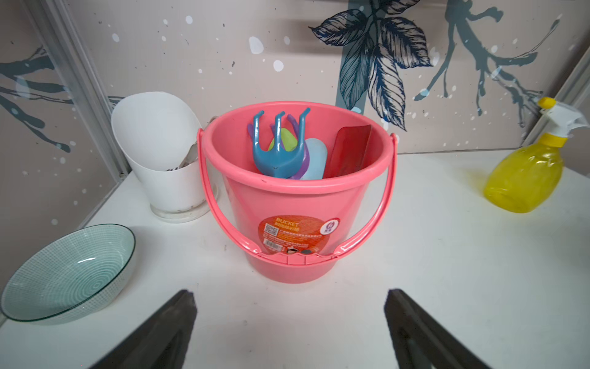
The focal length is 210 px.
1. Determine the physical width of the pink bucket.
8.3 in
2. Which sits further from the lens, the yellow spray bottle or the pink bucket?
the yellow spray bottle
